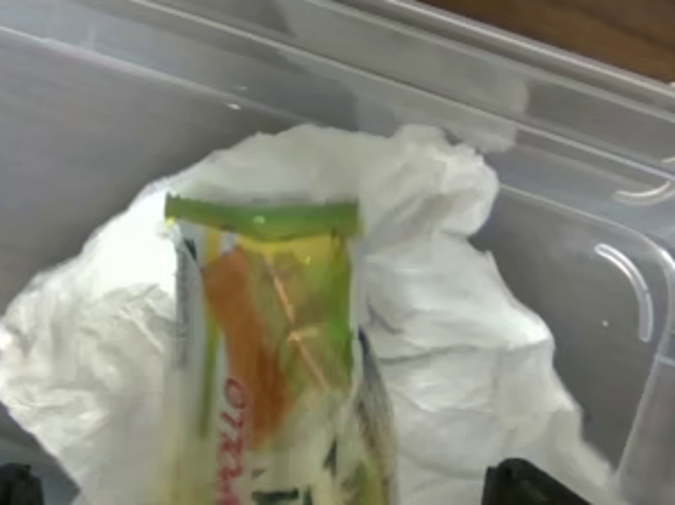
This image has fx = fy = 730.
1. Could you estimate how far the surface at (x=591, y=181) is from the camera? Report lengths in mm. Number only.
221
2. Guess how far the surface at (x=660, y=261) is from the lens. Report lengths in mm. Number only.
223
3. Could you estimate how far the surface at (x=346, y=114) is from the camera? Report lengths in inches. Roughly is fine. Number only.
8
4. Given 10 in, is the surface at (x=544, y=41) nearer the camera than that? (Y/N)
Y
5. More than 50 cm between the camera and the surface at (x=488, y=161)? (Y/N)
N
